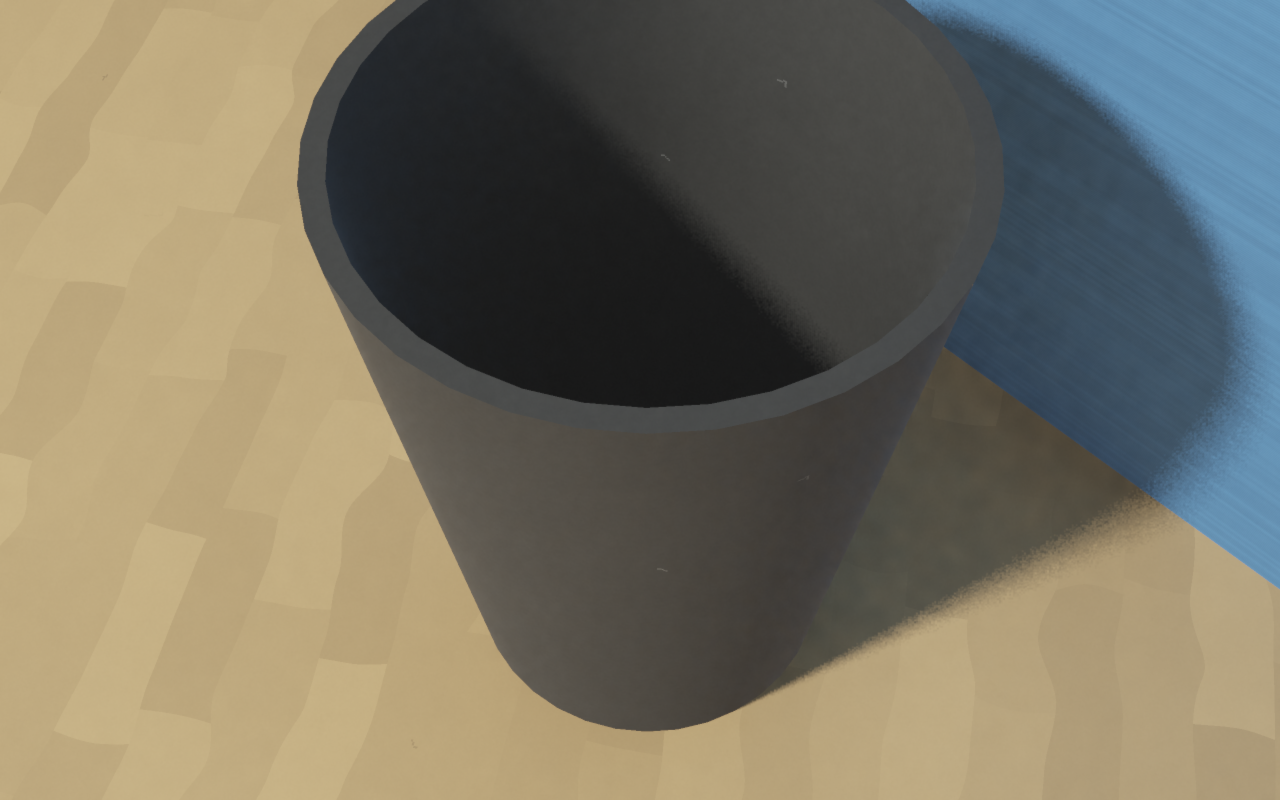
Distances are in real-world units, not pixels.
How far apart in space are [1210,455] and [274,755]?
149 millimetres

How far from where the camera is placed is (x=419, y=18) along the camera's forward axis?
183mm

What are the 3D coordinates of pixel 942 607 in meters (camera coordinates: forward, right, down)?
(0.244, 0.047, 0.033)

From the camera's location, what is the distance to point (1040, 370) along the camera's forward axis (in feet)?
0.844

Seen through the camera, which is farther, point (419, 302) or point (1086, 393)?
point (1086, 393)

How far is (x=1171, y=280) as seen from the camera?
223mm

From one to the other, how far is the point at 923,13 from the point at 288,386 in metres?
0.123

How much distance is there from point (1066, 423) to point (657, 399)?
0.228 feet

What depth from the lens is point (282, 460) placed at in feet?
0.853

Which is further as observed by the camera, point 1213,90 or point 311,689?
point 311,689

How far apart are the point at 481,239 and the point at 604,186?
19 millimetres

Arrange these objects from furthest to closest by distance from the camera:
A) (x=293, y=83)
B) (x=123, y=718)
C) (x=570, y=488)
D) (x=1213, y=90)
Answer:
(x=293, y=83) > (x=123, y=718) > (x=1213, y=90) > (x=570, y=488)

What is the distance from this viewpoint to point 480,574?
0.659 feet

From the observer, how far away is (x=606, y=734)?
0.759ft

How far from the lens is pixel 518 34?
195 mm

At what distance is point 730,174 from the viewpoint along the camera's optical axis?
0.703ft

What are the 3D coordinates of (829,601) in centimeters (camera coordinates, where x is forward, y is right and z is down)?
(24.4, 3.0, 3.2)

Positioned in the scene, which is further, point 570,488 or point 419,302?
point 419,302

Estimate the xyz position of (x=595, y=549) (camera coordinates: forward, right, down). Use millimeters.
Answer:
(173, -5, 17)

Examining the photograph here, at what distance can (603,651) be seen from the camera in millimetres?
202

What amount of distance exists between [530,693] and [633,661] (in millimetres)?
36

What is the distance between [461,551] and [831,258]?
6.4 cm

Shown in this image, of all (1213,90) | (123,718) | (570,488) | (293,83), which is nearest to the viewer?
(570,488)
